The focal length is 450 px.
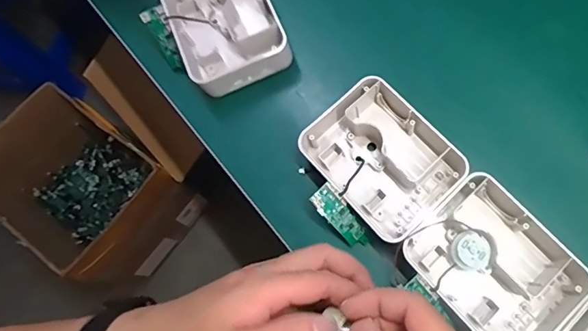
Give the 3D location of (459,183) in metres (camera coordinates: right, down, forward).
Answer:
(0.139, 0.015, 0.362)

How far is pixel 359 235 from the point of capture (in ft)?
1.309

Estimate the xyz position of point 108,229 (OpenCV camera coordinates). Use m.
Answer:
(-0.332, 0.114, 0.901)

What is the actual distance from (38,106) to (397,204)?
2.861ft

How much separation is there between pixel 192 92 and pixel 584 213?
0.406 metres

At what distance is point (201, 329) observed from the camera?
0.277 metres

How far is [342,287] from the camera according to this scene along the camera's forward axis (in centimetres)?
29.6

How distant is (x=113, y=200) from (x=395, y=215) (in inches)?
34.81

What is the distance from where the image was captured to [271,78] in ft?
1.541

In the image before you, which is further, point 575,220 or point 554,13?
point 554,13

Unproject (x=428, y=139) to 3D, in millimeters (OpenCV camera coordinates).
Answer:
(129, -24, 414)

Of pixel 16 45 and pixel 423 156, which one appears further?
pixel 16 45

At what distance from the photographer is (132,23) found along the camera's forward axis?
53.1 cm

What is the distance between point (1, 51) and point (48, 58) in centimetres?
10.4

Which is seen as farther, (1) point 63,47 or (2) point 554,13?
(1) point 63,47

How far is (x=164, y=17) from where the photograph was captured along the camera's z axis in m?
0.457

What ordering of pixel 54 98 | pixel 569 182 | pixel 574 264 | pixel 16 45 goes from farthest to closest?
pixel 16 45 → pixel 54 98 → pixel 569 182 → pixel 574 264

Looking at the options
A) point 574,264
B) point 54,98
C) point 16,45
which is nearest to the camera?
point 574,264

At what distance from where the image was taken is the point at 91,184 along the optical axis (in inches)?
44.94

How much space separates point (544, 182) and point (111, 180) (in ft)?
3.245

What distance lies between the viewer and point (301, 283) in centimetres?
29.1

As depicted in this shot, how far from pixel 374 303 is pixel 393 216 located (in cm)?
14.1

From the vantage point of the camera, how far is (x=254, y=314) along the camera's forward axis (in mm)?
283
